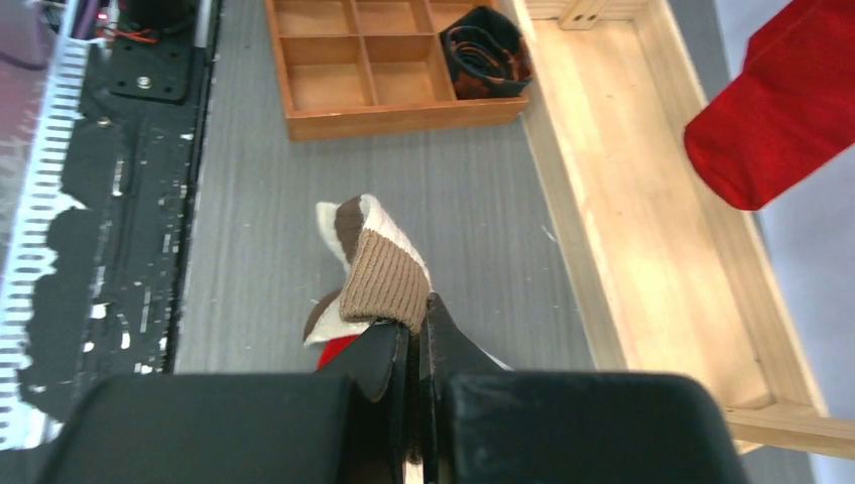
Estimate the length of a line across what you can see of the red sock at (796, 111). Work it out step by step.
Physical size ≈ 7.9 cm
Edges: (752, 58), (833, 156)
Size in pixels = √((833 - 752)² + (156 - 58)²) = 127 px
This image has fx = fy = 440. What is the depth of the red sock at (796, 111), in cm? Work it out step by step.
Depth = focal length × physical size / size in pixels = 440 × 7.9 / 127 = 27.4 cm
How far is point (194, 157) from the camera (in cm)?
42.2
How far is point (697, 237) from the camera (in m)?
0.55
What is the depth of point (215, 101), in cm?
44.2
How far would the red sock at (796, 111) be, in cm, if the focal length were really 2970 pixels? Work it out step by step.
Depth = focal length × physical size / size in pixels = 2970 × 7.9 / 127 = 184.7 cm
